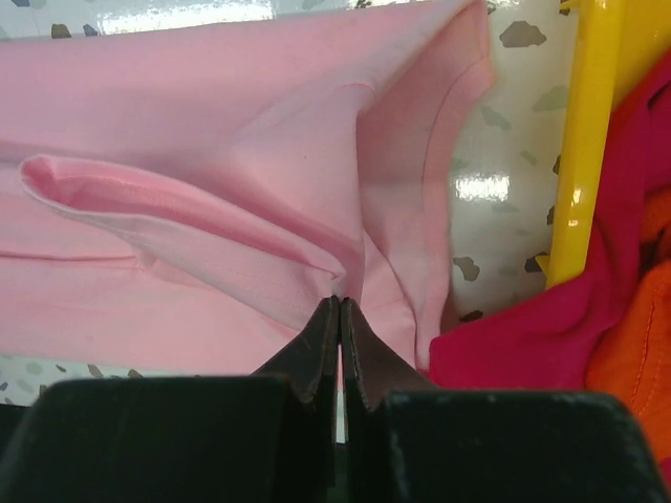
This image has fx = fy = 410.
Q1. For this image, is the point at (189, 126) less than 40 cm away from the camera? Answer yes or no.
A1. Yes

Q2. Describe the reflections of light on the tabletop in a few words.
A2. Bright white glare patches

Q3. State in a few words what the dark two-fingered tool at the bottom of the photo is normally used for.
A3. Gripping and picking things up

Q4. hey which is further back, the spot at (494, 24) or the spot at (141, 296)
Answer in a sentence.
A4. The spot at (141, 296) is more distant.

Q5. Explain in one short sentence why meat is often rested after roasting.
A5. Resting helps the meat keep more of its juices when it is cut.

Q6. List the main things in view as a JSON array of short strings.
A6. ["light pink cloth", "dark gripper", "yellow bar", "magenta fabric", "orange fabric", "speckled white surface"]

